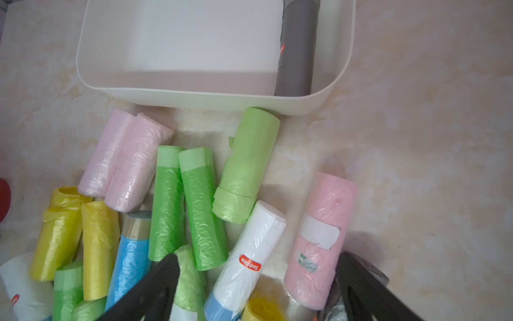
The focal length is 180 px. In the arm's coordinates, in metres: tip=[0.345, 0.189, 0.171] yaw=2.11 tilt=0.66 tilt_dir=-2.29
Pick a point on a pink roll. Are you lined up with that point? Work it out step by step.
Pink roll: pixel (332, 199)
Where the gripper would land if it went straight down: (278, 225)
Error right in the picture ≈ 0.058 m
Error up in the picture ≈ 0.028 m
Picture right, in the arm's axes = (cos(yaw), sin(yaw)) = (cos(2.11), sin(2.11)) = (-0.513, 0.858)
Picture up, in the arm's axes = (-sin(yaw), cos(yaw)) = (-0.858, -0.513)
Move = error right * picture right + error up * picture up = 0.058 * (-0.513, 0.858) + 0.028 * (-0.858, -0.513) = (-0.054, 0.035) m
New position = tip + move = (0.345, 0.189) + (-0.054, 0.035) = (0.291, 0.224) m
Length of the move = sqrt((-0.054)^2 + 0.035^2) = 0.064 m
Lined up (within 0.02 m)? 0.064 >= 0.02, so no
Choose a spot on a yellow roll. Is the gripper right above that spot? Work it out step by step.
Yellow roll: pixel (100, 222)
Where the gripper would land if it went straight down: (278, 225)
Error right in the picture ≈ -0.259 m
Error up in the picture ≈ -0.007 m
Picture right, in the arm's axes = (cos(yaw), sin(yaw)) = (cos(2.11), sin(2.11)) = (-0.513, 0.858)
Picture up, in the arm's axes = (-sin(yaw), cos(yaw)) = (-0.858, -0.513)
Move = error right * picture right + error up * picture up = -0.259 * (-0.513, 0.858) + (-0.007) * (-0.858, -0.513) = (0.139, -0.219) m
New position = tip + move = (0.345, 0.189) + (0.139, -0.219) = (0.484, -0.030) m
Length of the move = sqrt(0.139^2 + (-0.219)^2) = 0.259 m
Lined up (within 0.02 m)? 0.259 >= 0.02, so no
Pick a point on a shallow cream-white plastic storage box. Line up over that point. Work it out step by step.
Shallow cream-white plastic storage box: pixel (182, 54)
Where the gripper would land if it went straight down: (278, 225)
Error right in the picture ≈ -0.161 m
Error up in the picture ≈ 0.251 m
Picture right, in the arm's axes = (cos(yaw), sin(yaw)) = (cos(2.11), sin(2.11)) = (-0.513, 0.858)
Picture up, in the arm's axes = (-sin(yaw), cos(yaw)) = (-0.858, -0.513)
Move = error right * picture right + error up * picture up = -0.161 * (-0.513, 0.858) + 0.251 * (-0.858, -0.513) = (-0.133, -0.267) m
New position = tip + move = (0.345, 0.189) + (-0.133, -0.267) = (0.212, -0.078) m
Length of the move = sqrt((-0.133)^2 + (-0.267)^2) = 0.298 m
Already lined up (within 0.02 m)? 0.298 >= 0.02, so no
